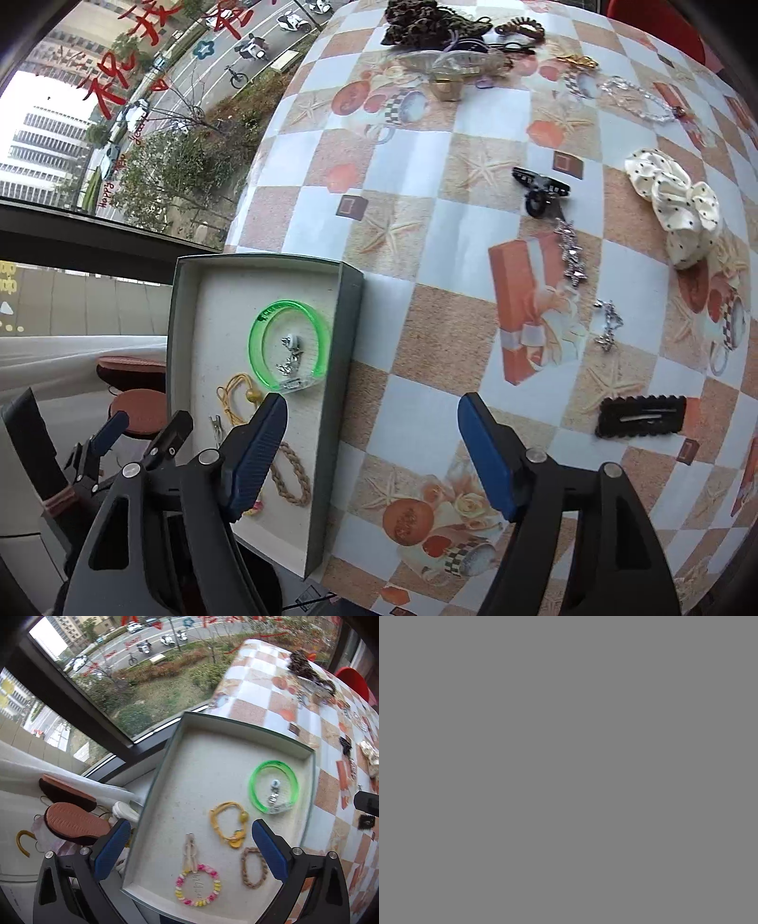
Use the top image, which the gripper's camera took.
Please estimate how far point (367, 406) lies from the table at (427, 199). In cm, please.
Approximately 16.3 cm.
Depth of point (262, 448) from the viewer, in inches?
3.4 in.
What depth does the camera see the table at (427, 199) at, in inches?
Roughly 8.0 in.
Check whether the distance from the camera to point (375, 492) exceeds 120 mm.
Yes.
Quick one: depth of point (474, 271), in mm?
It's about 188 mm away.
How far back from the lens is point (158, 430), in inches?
The camera is 16.8 in from point (158, 430).
